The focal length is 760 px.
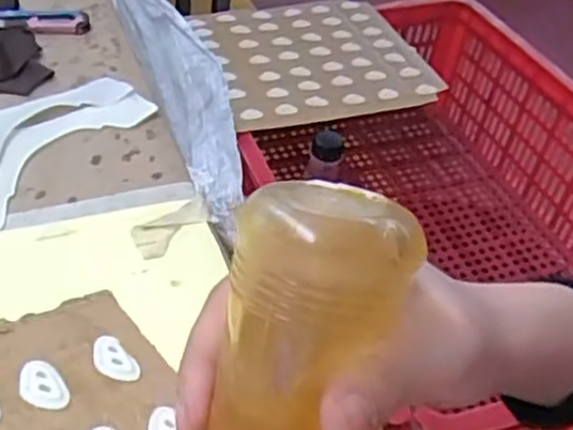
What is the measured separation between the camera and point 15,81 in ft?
1.50

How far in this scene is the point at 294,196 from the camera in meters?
0.21

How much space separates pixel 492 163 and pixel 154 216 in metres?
0.75

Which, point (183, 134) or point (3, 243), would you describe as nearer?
point (3, 243)

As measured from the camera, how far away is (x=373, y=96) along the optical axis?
2.854 ft

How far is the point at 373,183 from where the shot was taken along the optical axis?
1.03 metres

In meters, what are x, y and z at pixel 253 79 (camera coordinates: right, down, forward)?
(-0.038, -0.155, 0.866)

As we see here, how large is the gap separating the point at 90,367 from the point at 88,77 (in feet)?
0.74

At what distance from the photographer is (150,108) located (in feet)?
1.49

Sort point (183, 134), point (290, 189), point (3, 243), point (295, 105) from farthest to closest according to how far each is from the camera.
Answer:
point (295, 105) > point (183, 134) > point (3, 243) > point (290, 189)

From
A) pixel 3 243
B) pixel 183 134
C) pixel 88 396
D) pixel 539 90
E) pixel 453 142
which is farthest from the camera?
pixel 453 142

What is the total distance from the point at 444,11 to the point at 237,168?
1.553ft

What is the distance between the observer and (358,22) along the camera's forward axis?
97.5 cm

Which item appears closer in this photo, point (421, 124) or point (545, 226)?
point (545, 226)

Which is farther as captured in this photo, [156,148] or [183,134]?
[183,134]

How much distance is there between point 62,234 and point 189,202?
7.0 centimetres

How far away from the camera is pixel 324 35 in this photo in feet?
3.09

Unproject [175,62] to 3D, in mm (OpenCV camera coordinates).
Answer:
(-106, -146, 714)

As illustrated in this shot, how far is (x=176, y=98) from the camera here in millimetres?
722

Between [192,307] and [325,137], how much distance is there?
387mm

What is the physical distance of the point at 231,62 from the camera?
2.875 feet

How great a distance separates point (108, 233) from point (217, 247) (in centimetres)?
5.6

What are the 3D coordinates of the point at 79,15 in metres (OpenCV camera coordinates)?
(-0.144, -0.139, 0.511)
